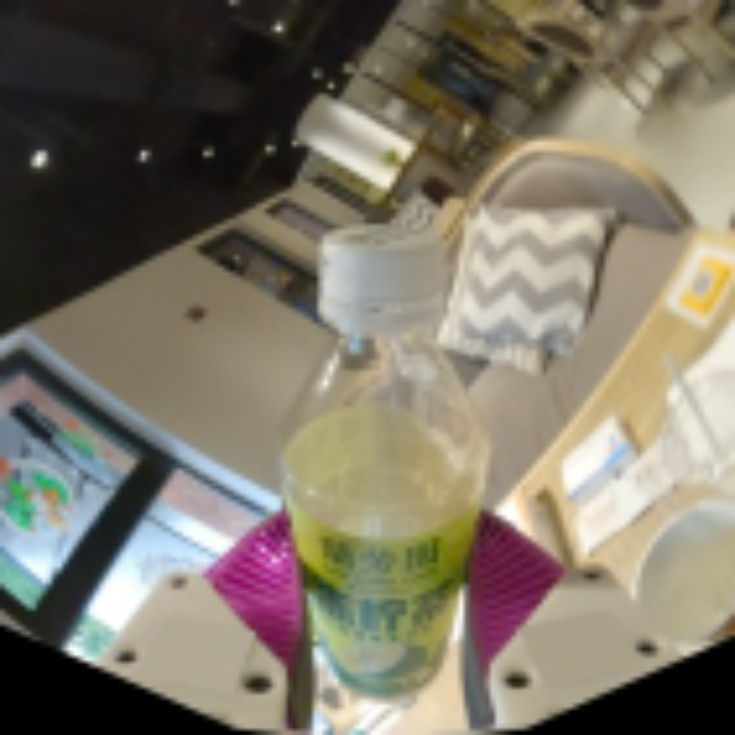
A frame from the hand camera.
Question: Of the light table at (633, 403) and the spot at (138, 91), which one is farther from the camera?
1) the light table at (633, 403)
2) the spot at (138, 91)
Answer: 2) the spot at (138, 91)

Question: Of the white cup at (695, 560) and the spot at (503, 284), which one is farther from the camera?
1) the spot at (503, 284)
2) the white cup at (695, 560)
Answer: 1) the spot at (503, 284)

Question: Of the spot at (544, 424) and the spot at (96, 294), which one is farther from the camera?
1) the spot at (544, 424)
2) the spot at (96, 294)
Answer: 2) the spot at (96, 294)

Question: Of the zigzag-patterned cushion at (529, 273) and the spot at (721, 414), which one is farther from the camera?
1) the spot at (721, 414)
2) the zigzag-patterned cushion at (529, 273)
Answer: 2) the zigzag-patterned cushion at (529, 273)

Question: Would you say the spot at (523, 231) lies more than 0.5m from where the camera is?
1) No
2) Yes
Answer: 2) Yes

Question: Is the spot at (539, 299) nearer than 2.4m to the camera or not?
1) Yes
2) No
Answer: 1) Yes

Question: Give an estimate of the distance between the zigzag-patterned cushion at (529, 273) and the white cup at (695, 560).
1) 1.011m
2) 0.214m
3) 0.465m
4) 2.196m
Answer: 1) 1.011m

